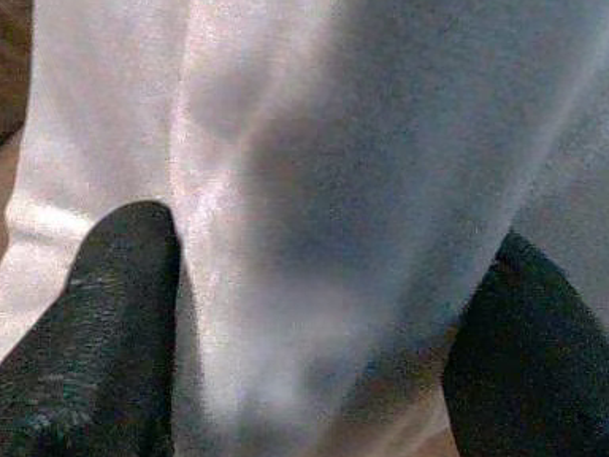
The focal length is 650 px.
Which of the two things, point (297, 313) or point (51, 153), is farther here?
point (51, 153)

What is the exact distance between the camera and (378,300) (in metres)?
0.073

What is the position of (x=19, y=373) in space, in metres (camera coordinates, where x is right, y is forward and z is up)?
(-0.029, 0.063, -0.015)

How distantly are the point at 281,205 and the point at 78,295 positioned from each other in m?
0.024

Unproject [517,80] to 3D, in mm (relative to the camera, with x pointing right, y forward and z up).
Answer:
(20, 63, 14)

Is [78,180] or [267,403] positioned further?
[78,180]

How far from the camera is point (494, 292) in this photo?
0.247 ft

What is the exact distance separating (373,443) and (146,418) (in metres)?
0.049

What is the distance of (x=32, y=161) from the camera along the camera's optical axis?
0.130 metres

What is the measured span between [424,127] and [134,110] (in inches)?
1.90

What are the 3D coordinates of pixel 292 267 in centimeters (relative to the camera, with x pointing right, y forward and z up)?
(-0.1, 7.0, -0.4)

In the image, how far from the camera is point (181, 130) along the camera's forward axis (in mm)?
75

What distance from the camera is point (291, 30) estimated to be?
62 mm

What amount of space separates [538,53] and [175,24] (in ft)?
0.141

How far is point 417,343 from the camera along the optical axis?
0.260 ft

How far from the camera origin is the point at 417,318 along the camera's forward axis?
7.7 cm

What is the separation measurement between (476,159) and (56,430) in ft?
0.158

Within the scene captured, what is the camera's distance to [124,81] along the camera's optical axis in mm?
93

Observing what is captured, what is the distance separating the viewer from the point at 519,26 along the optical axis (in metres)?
0.061
